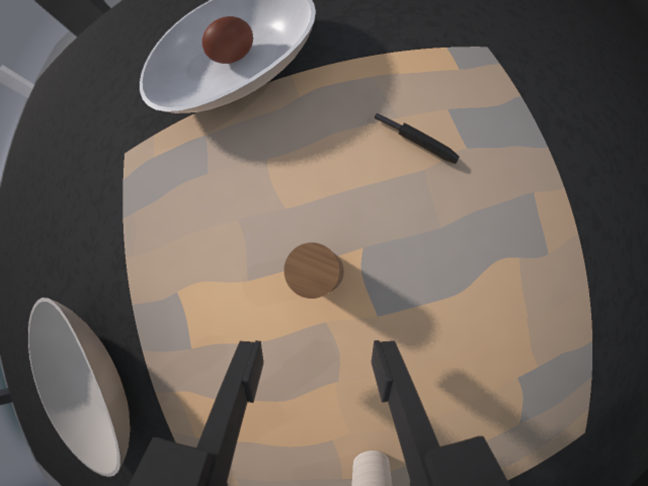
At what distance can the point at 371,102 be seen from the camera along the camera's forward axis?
151mm

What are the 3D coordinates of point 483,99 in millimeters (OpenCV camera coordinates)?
(112, -101, 142)

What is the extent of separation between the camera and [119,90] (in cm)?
19.5

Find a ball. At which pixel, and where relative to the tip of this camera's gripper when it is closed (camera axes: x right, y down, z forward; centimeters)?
(227,39), offset (-6.4, -18.7, 3.0)

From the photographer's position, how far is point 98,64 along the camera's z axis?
0.22 m

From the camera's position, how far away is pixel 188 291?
0.15 meters

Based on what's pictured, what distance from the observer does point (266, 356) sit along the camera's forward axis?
0.14 meters

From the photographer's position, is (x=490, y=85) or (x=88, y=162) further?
(x=88, y=162)

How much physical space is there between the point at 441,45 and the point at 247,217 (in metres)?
0.20

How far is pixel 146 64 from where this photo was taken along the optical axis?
144 millimetres

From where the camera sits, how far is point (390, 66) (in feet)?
0.50

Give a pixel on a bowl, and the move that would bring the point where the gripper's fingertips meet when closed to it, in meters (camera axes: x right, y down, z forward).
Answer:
[204, 78], offset (-0.095, -0.181, 0.064)

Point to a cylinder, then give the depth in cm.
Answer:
[313, 270], 10.7 cm

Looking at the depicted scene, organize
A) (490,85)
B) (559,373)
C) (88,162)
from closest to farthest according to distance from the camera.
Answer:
(559,373)
(490,85)
(88,162)

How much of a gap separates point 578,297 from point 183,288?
0.27m

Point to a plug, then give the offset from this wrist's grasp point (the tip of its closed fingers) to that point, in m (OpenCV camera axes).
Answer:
(421,140), offset (0.059, -0.106, 0.032)

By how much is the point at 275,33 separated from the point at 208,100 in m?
0.10

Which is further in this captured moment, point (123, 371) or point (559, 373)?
point (123, 371)

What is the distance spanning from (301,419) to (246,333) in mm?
63

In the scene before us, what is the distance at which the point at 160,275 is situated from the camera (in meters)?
0.16

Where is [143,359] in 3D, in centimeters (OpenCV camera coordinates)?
(-13.7, 8.9, 15.2)
